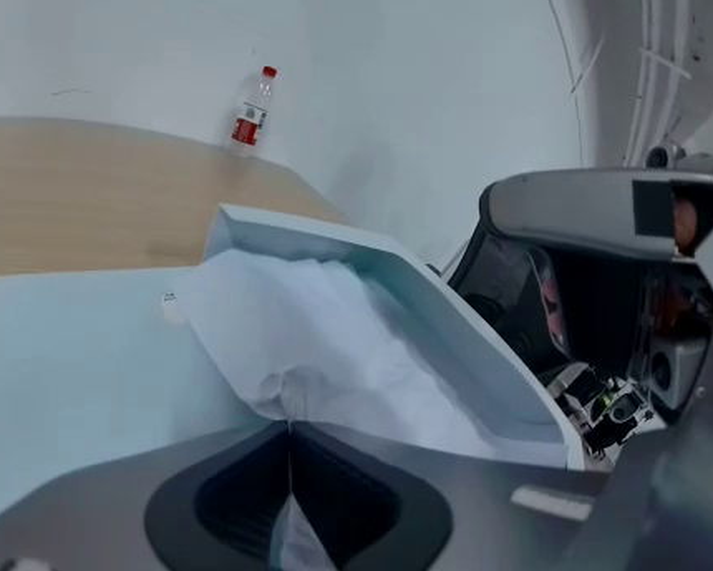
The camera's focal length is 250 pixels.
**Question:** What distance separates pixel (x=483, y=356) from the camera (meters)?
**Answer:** 0.222 meters

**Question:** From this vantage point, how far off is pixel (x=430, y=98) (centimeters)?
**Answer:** 82.2 centimeters

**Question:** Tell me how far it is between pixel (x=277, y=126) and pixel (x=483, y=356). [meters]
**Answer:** 0.719 meters

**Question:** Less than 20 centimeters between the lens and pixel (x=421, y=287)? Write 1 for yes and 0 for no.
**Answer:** 0

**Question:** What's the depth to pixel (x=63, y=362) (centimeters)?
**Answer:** 6.6 centimeters

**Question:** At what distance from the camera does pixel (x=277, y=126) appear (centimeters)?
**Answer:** 61.7 centimeters

